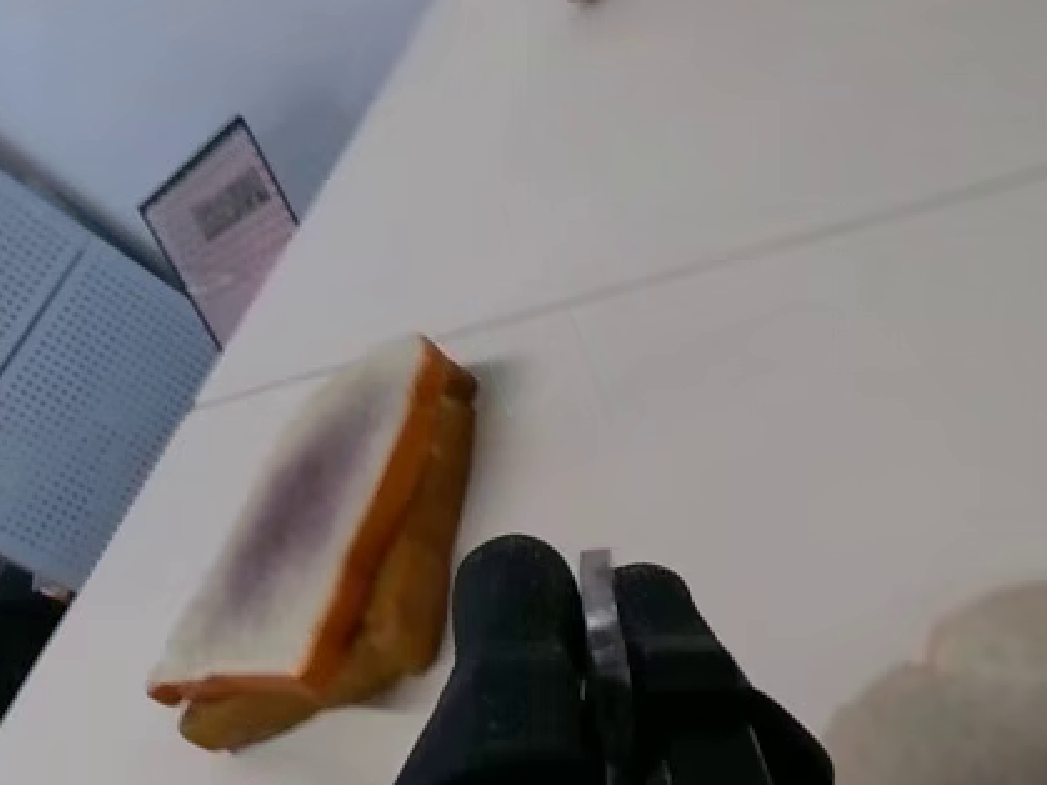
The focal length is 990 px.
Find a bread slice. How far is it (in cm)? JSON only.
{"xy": [273, 616], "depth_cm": 30.3}
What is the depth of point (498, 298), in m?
0.386
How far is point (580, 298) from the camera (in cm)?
33.5
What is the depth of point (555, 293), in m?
0.350
